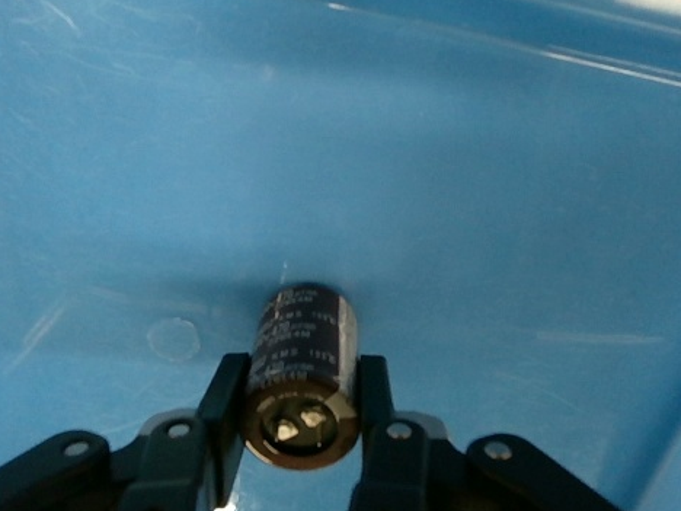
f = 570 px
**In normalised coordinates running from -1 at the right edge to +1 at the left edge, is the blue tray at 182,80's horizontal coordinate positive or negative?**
Positive

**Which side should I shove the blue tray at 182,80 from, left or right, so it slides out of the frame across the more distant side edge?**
Left

